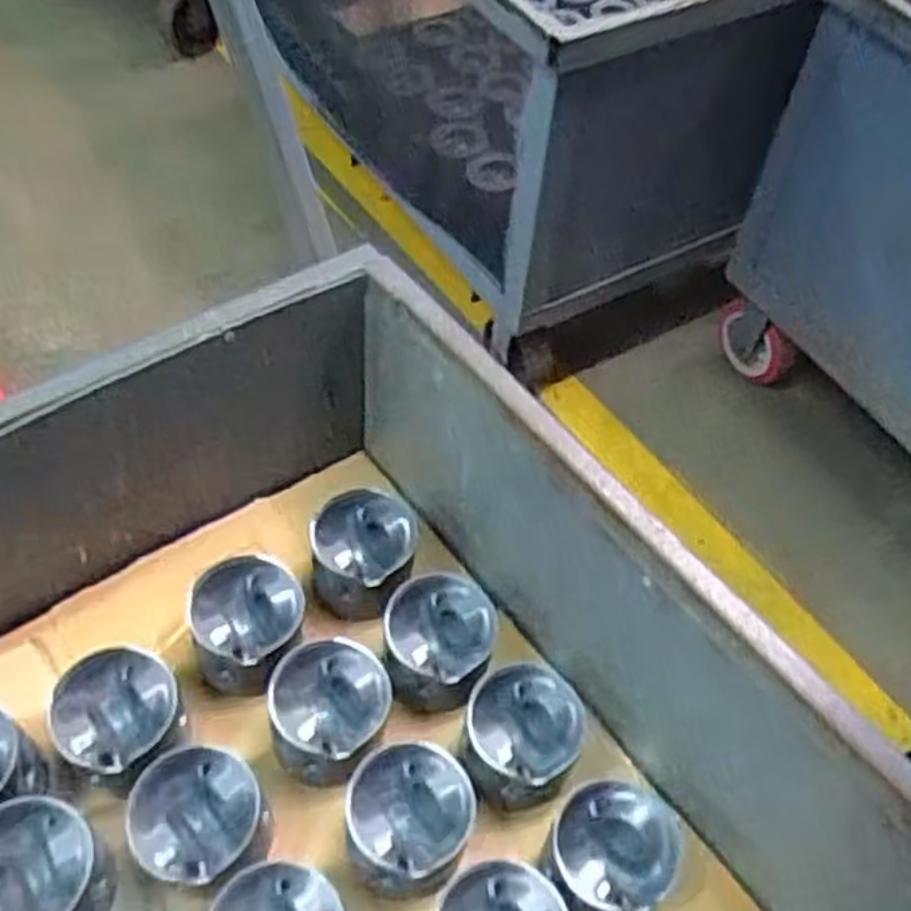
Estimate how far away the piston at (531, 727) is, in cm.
72.9
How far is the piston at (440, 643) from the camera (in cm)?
76.8
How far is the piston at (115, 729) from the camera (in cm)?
69.3
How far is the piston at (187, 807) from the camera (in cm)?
66.3
